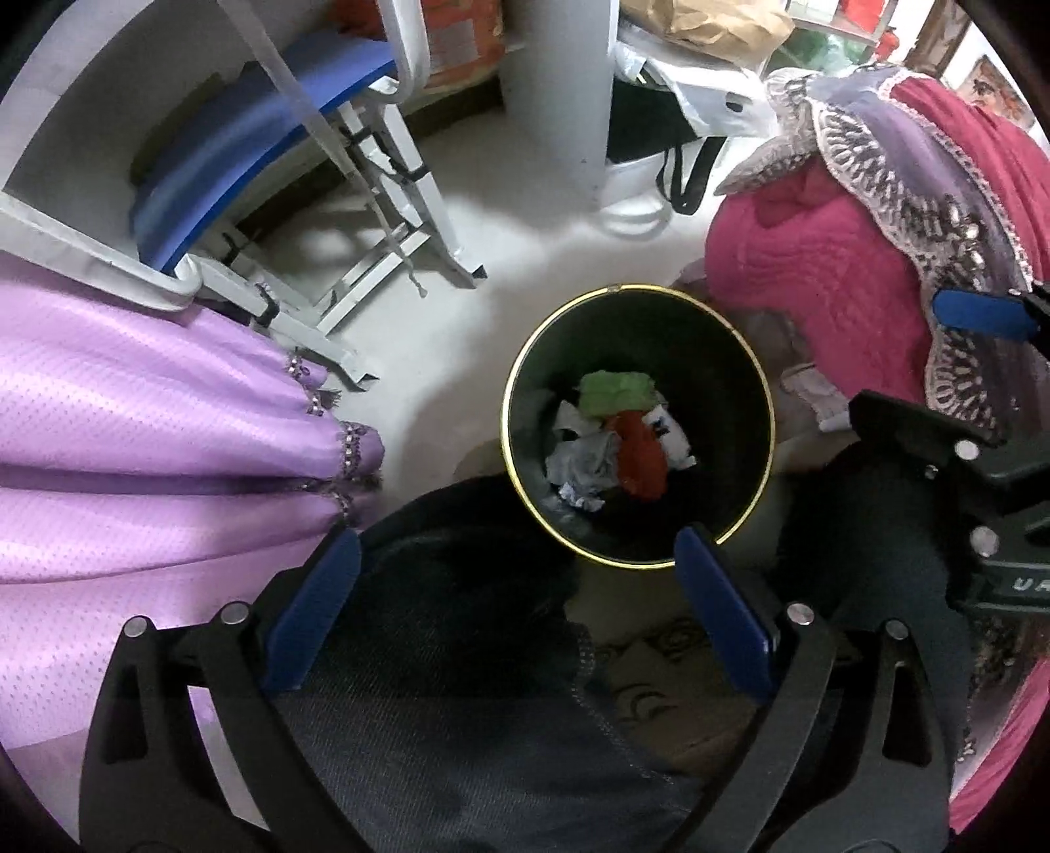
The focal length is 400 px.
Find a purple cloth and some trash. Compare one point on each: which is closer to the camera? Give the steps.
Purple cloth: pixel (169, 469), depth ≈ 17.7 cm
Trash: pixel (607, 395), depth ≈ 49.0 cm
Comparison: 17.7 < 49.0
Answer: purple cloth
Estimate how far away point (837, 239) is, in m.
0.199
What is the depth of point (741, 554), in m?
0.481
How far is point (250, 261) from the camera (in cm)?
44.0
